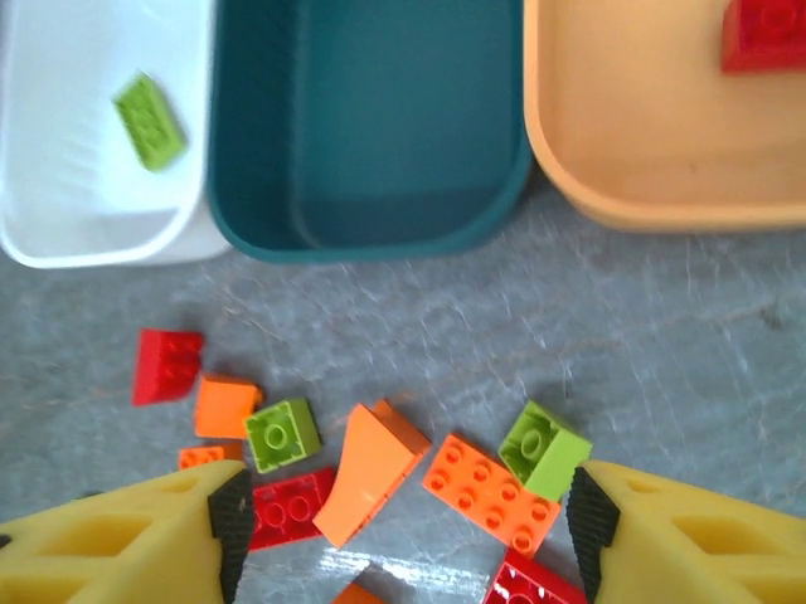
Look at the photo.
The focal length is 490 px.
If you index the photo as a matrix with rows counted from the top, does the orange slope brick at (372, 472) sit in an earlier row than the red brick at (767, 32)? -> no
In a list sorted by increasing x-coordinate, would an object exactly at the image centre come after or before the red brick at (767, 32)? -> before
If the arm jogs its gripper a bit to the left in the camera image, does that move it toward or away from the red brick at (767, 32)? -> away from
